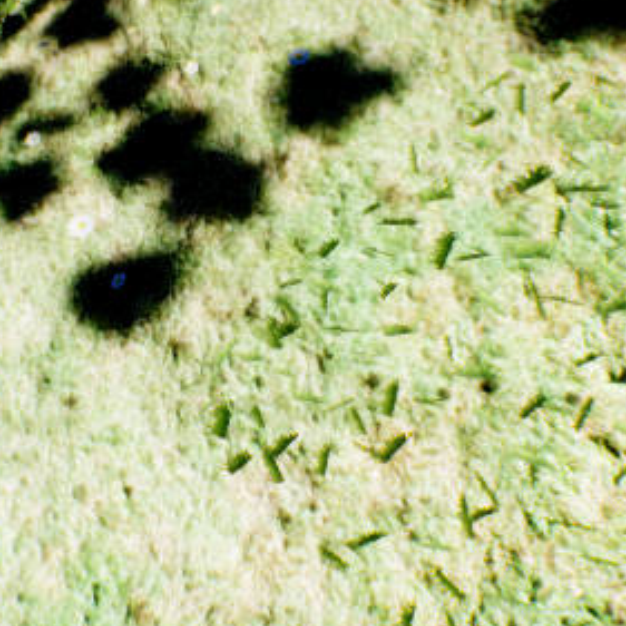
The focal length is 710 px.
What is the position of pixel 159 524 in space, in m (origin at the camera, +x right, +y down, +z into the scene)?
(-0.49, 0.65, 2.24)

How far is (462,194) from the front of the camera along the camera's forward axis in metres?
2.25

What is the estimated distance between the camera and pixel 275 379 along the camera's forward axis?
2.26 m

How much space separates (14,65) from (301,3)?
57.2 inches

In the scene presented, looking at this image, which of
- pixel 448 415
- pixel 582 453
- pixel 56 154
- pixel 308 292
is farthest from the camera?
pixel 56 154

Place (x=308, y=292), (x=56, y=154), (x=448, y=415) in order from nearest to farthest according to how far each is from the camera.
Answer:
(x=448, y=415)
(x=308, y=292)
(x=56, y=154)

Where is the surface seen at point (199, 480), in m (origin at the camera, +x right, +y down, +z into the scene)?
(-0.37, 0.51, 2.24)

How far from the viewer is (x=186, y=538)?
220cm

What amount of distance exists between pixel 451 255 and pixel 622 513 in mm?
789

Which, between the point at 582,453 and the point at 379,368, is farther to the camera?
the point at 379,368

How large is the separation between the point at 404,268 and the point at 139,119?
1275mm

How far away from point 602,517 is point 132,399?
1.40 metres

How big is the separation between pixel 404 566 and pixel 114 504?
926 millimetres

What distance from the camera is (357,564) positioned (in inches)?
79.9

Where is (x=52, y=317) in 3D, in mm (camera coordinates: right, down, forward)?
(-1000, 14, 2597)

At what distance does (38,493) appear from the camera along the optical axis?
2389mm

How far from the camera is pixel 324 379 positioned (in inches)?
87.3

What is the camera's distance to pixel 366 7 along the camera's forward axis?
8.31 feet

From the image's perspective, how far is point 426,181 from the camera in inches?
90.3

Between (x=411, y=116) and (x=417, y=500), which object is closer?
(x=417, y=500)

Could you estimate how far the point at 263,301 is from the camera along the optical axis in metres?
2.35

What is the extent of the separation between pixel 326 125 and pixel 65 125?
1182 millimetres

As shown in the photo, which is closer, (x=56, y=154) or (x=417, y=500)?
(x=417, y=500)
